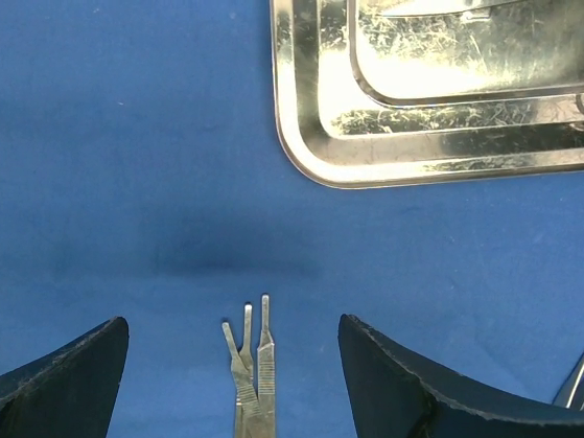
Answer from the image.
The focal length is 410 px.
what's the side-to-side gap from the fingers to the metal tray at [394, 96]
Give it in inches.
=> My estimate is 3 inches to the right.
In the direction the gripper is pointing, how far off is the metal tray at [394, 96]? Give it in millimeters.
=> Approximately 97 millimeters.
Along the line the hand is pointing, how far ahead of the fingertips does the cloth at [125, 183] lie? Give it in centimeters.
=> 8 centimeters forward.
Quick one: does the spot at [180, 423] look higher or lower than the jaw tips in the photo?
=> In the photo, the spot at [180, 423] appears lower than the jaw tips.
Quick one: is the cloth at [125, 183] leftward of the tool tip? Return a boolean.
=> true
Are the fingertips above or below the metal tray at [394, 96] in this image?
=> In the image, the fingertips are below the metal tray at [394, 96].
